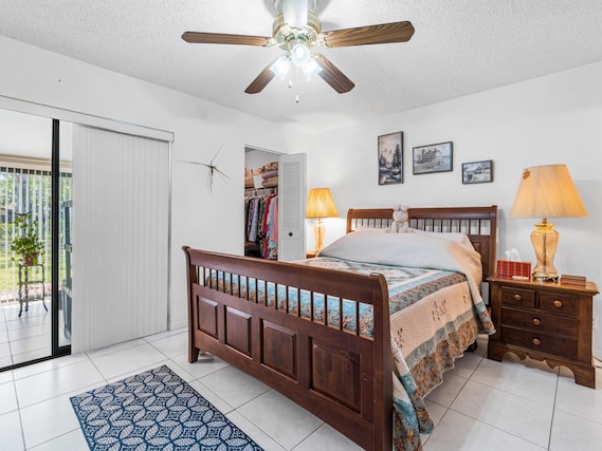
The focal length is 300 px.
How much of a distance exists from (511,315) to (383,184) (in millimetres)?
1982

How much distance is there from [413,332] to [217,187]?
2.66 meters

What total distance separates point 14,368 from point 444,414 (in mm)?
3148

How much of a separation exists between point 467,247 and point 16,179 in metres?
4.76

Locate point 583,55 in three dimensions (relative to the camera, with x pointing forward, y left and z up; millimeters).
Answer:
(2487, -2275, 1375)

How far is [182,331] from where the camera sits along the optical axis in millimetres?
3155

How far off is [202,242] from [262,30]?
2.20 m

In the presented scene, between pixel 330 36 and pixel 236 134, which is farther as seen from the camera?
pixel 236 134

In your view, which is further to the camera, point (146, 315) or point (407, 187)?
point (407, 187)

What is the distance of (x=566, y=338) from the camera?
224 cm

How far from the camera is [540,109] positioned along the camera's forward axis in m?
2.86

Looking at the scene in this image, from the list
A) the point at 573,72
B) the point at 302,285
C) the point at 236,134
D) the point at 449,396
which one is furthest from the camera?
the point at 236,134

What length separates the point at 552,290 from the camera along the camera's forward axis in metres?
2.29

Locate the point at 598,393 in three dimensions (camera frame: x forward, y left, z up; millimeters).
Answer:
(2074, -1993, -1130)

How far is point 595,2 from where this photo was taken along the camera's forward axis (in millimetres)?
1891

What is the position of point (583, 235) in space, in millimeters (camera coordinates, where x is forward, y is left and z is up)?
(2668, -2441, -82)

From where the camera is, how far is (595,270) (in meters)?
2.62

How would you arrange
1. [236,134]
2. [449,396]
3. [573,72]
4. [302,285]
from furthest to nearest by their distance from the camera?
[236,134] > [573,72] > [449,396] > [302,285]

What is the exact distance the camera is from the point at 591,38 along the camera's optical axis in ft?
7.41

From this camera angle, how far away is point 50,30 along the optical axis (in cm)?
207

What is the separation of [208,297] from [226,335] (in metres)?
0.33

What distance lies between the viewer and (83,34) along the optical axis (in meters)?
2.12

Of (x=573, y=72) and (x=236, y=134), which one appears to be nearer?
(x=573, y=72)
